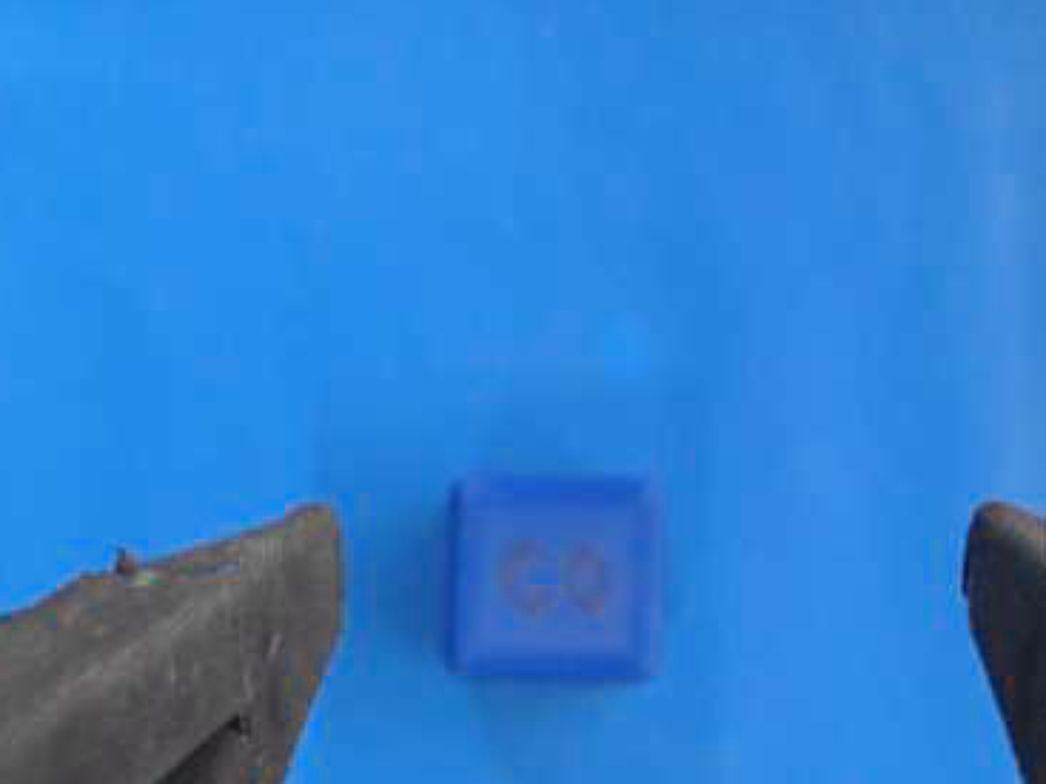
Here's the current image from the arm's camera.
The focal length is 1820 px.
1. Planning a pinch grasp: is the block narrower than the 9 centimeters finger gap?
yes
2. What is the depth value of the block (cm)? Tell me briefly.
Estimated at 33.4 centimeters.
